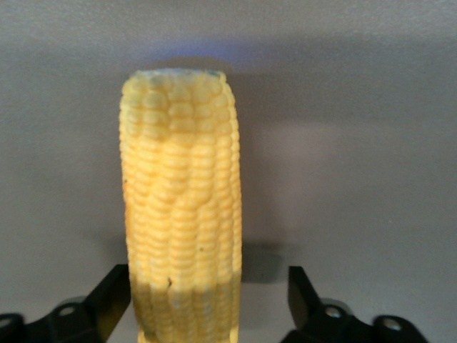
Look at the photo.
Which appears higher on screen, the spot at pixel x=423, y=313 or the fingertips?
the fingertips

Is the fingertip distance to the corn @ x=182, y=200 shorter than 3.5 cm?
no

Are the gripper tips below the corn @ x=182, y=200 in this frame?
yes

